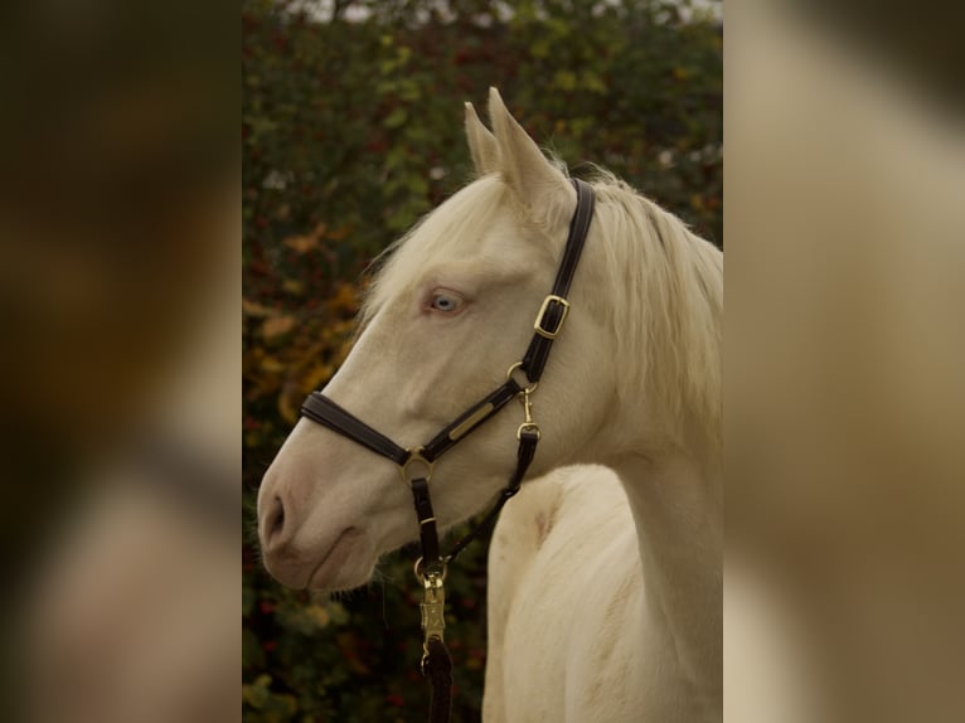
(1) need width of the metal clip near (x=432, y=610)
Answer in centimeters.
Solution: 2.9 centimeters.
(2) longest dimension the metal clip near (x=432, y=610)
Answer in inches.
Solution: 4.8 inches.
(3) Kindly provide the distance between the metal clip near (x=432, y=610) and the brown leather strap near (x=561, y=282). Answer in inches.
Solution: 16.5 inches.
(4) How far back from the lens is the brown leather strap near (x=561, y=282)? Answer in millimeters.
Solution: 1860 millimeters.
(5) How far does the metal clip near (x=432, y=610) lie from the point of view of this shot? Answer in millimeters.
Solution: 1796 millimeters.
